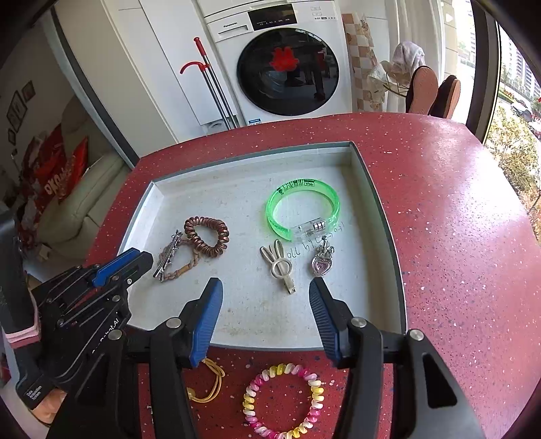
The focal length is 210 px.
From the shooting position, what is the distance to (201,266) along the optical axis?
8.33 inches

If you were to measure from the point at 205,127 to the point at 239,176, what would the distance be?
1.067m

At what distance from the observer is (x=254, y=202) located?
242 millimetres

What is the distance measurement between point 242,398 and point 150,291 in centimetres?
15.7

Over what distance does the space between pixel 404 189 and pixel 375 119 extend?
176 millimetres

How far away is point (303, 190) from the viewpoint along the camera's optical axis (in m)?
0.232

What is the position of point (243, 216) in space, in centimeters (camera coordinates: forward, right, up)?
(23.4, -2.4, 1.6)

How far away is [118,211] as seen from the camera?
34.4 cm

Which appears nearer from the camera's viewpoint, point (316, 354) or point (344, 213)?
point (316, 354)

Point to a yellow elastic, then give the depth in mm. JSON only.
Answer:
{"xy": [210, 381], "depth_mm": 145}

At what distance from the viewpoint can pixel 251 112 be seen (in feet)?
3.326

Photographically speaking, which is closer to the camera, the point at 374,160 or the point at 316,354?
the point at 316,354

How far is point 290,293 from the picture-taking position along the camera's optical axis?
172 mm

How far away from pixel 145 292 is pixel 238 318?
127 mm

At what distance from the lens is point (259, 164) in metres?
0.256

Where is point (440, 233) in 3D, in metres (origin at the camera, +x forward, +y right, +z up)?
(0.162, 0.186, -0.003)

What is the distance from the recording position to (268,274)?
0.188 metres

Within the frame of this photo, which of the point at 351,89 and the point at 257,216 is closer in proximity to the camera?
the point at 257,216
